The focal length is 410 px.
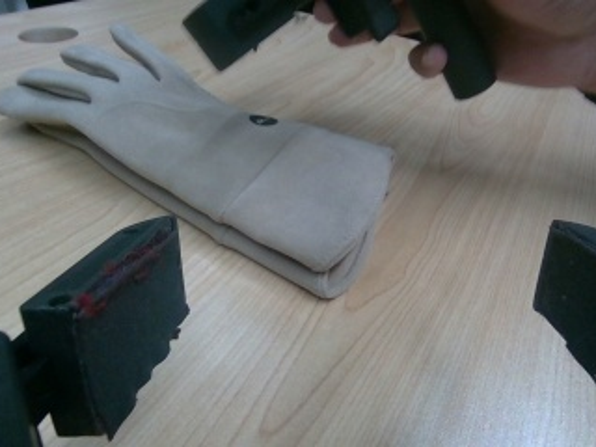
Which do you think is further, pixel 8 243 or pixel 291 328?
pixel 8 243

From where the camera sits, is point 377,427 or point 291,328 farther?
point 291,328

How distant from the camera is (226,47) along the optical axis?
0.163 meters

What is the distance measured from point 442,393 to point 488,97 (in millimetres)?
286

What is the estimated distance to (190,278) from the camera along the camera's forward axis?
178 millimetres

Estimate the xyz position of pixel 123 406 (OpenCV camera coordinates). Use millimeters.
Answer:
(-30, 32, 71)

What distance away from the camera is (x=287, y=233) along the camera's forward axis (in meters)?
0.172

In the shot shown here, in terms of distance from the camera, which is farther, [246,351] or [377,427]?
[246,351]

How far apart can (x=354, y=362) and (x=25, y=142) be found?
0.236m

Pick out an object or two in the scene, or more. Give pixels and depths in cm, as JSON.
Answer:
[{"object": "glove", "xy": [207, 159], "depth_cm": 19.9}]

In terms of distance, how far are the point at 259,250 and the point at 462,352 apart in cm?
9.5

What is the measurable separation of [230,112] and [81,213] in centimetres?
9.0

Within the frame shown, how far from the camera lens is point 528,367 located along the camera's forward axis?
0.149 m

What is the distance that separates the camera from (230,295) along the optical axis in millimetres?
171

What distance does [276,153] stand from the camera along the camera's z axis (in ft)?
0.639

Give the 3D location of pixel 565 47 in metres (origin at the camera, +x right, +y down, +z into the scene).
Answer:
(0.117, -0.077, 0.169)

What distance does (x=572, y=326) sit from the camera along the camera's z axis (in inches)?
3.15

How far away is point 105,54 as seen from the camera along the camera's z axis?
24.6 centimetres
